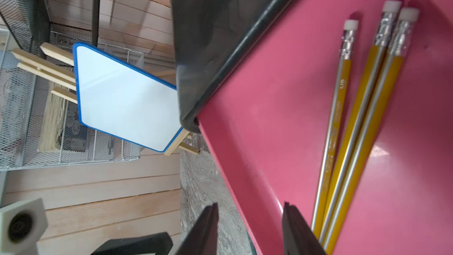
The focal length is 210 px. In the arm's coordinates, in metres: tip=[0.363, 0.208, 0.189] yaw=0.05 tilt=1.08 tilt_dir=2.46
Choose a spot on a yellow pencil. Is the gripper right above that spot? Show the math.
Yellow pencil: at (392, 5)
Where the gripper would land: (337, 194)
Error right in the image: about 0.048 m
Error up in the image: about 0.091 m
Image right, in the arm's axes = (cos(yaw), sin(yaw)) = (cos(0.05), sin(0.05)) = (0.999, 0.050)
Image up, in the arm's axes = (-sin(yaw), cos(yaw)) = (-0.050, 0.999)
Move = error right * image right + error up * image up = 0.048 * (0.999, 0.050) + 0.091 * (-0.050, 0.999) = (0.043, 0.093) m
Target = tip + move = (0.363, 0.208) + (0.043, 0.093) = (0.406, 0.301) m
Length of the move = sqrt(0.043^2 + 0.093^2) = 0.102 m
Lined up (within 0.02 m)? 0.102 >= 0.02, so no
